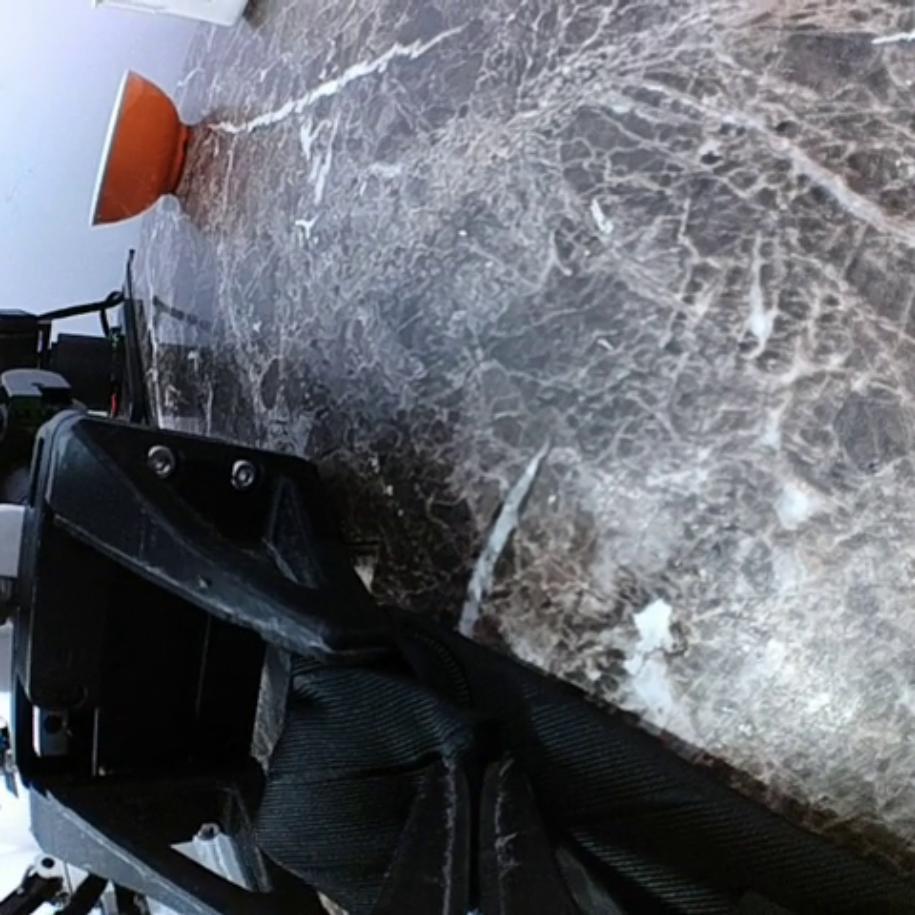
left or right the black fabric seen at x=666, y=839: right
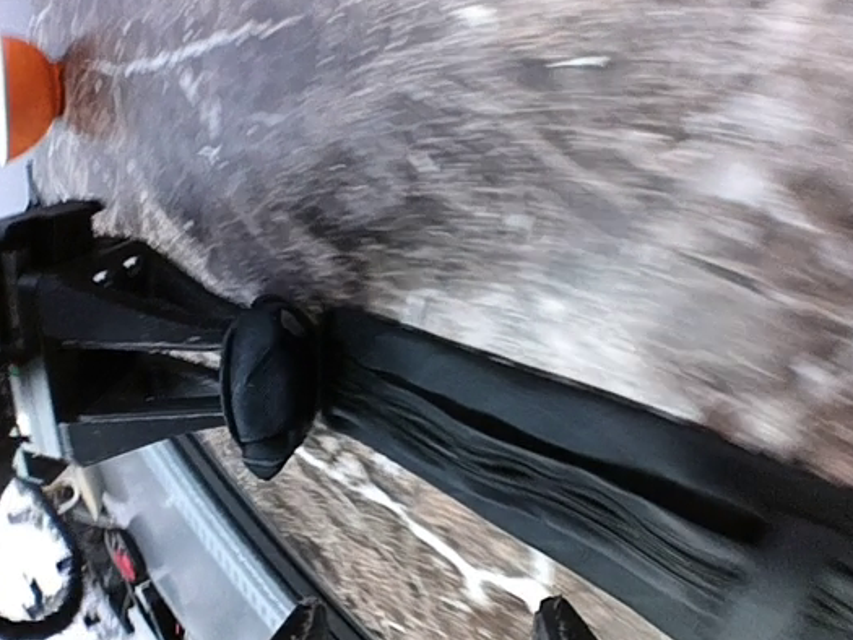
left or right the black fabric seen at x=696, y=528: right
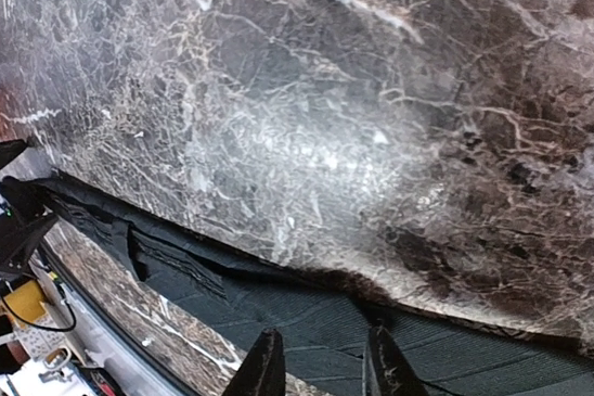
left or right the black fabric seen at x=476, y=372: right
